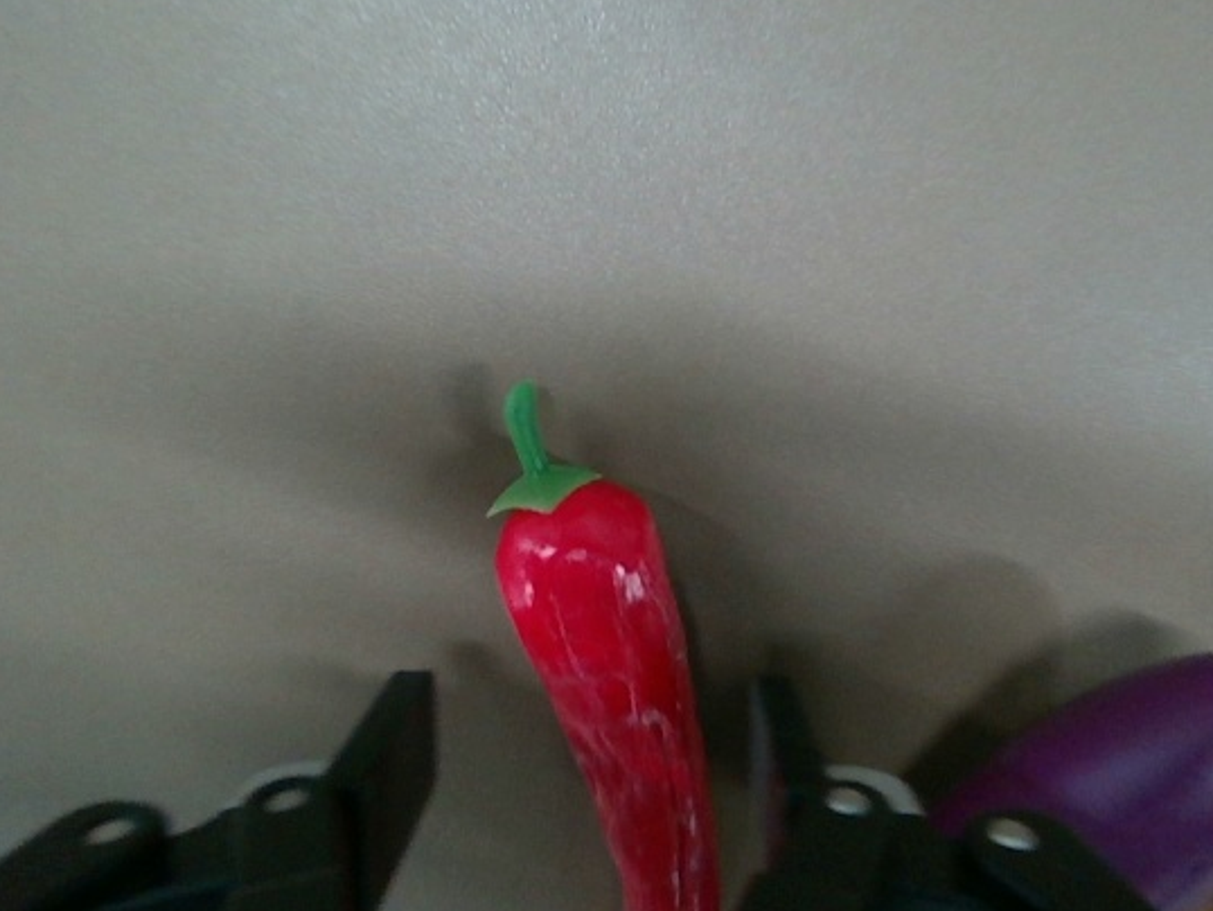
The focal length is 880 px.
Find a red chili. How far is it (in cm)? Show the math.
Location: (587, 591)
Edges: (537, 671), (681, 633)
Span in the image = √((681 − 537)² + (671 − 633)²) = 149 px
Actual span ≈ 2.7 cm
Depth = focal length × actual span / span in the image = 880 × 2.7 / 149 = 15.9 cm
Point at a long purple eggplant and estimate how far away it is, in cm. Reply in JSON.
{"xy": [1184, 765], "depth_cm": 14.4}
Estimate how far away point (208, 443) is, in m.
0.167
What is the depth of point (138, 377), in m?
0.164
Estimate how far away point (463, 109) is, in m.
0.159
